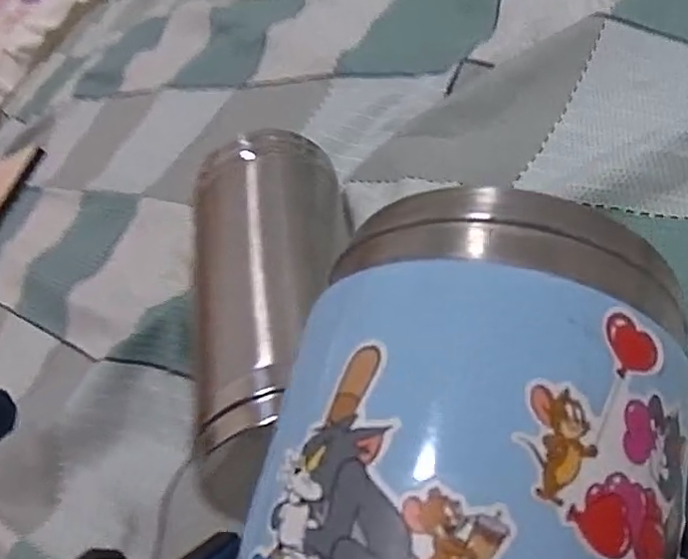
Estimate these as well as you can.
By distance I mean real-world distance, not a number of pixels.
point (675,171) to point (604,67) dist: 7.1 cm
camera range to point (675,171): 23.8 cm
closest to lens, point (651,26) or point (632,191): point (632,191)
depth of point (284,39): 49.3 cm
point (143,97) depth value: 58.3 cm
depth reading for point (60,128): 68.0 cm
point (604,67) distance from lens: 28.7 cm
